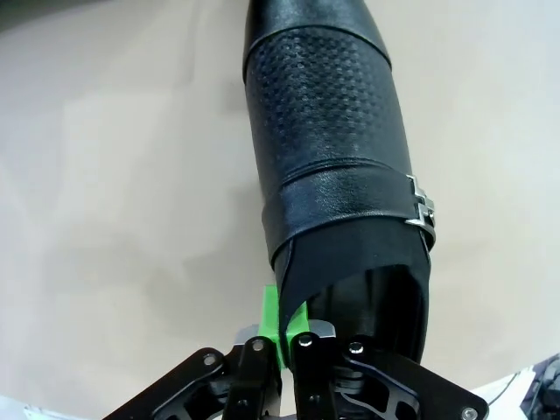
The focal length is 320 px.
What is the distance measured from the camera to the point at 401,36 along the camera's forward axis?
0.175 metres

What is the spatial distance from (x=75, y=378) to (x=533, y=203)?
44.3cm

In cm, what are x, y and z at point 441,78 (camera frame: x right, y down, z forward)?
(11.0, -9.3, 18.4)

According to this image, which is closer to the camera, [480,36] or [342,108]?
[342,108]

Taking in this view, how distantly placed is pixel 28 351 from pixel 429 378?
327mm

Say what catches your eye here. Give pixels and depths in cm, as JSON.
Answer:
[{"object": "small metal buckle", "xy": [422, 211], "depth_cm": 12.1}, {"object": "shoe", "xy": [337, 167], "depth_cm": 11.9}]

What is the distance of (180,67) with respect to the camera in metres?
0.171

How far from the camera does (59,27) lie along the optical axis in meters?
0.152

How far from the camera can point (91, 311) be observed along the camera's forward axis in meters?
0.207

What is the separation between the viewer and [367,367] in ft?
0.300

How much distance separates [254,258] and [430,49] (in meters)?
0.186

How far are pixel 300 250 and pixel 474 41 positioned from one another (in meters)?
0.205

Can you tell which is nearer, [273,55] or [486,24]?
[273,55]

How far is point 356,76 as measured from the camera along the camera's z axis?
13.1 centimetres

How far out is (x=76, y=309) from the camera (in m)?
0.206

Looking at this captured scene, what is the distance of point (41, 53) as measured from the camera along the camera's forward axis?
15.6cm

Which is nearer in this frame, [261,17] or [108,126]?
[261,17]

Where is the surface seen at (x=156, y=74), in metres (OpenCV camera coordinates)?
(-0.076, -0.085, 0.171)
